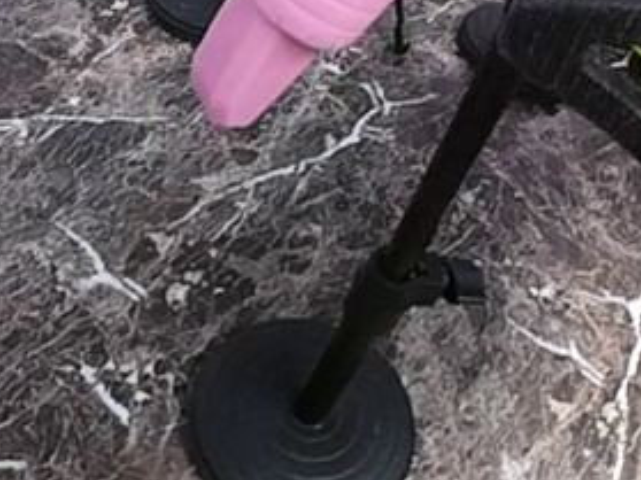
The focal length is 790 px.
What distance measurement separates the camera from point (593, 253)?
0.506 m

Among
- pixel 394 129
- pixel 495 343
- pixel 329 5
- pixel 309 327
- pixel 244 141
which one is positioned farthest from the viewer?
pixel 394 129

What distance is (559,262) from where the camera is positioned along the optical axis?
0.494 meters

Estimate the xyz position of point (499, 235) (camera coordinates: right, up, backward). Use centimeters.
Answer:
(11.4, 0.4, -49.5)

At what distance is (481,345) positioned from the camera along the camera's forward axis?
441mm

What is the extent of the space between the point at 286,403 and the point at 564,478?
0.525 feet

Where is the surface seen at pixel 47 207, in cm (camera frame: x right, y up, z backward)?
(-15.6, 2.0, -43.5)

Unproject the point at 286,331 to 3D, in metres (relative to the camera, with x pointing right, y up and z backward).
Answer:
(-0.017, -0.047, -0.398)

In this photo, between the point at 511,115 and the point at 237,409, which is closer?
the point at 237,409

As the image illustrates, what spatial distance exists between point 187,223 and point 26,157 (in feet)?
0.359

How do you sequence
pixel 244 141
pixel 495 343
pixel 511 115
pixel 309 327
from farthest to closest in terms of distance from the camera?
pixel 511 115 → pixel 244 141 → pixel 495 343 → pixel 309 327

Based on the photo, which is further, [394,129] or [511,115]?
[511,115]

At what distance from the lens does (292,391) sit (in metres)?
0.378

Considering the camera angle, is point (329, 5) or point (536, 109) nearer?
point (329, 5)

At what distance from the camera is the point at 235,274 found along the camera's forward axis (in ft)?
1.428

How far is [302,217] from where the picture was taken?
46.9 centimetres

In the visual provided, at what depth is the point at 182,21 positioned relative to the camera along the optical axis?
21.19 inches

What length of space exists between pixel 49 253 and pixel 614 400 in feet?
1.100

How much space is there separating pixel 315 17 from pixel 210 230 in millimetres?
297

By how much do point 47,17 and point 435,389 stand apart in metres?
0.374

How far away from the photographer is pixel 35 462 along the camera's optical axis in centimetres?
34.6

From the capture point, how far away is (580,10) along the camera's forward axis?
0.424 feet

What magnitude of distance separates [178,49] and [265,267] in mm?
190
